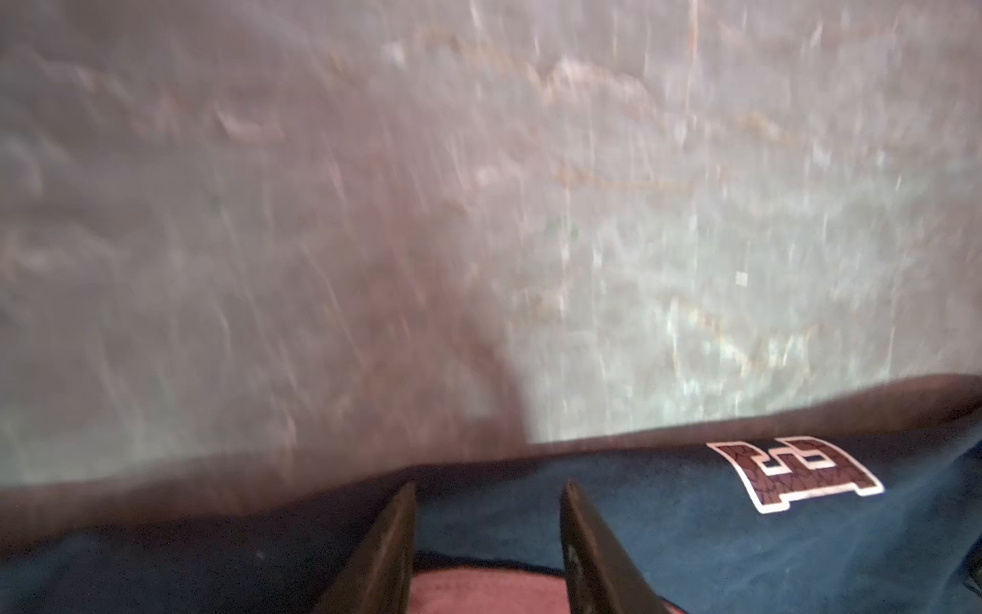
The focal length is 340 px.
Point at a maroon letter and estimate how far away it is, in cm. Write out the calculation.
Location: (797, 473)
Edges: (793, 437), (798, 500)
Apparent size = sqrt((798 - 793)**2 + (500 - 437)**2) = 63 px
Real size ~ 2.5 cm
Depth = focal length * real size / apparent size = 340 * 2.5 / 63 = 13.5 cm
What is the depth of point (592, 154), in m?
0.11
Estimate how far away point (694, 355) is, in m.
0.13
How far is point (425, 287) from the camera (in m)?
0.10
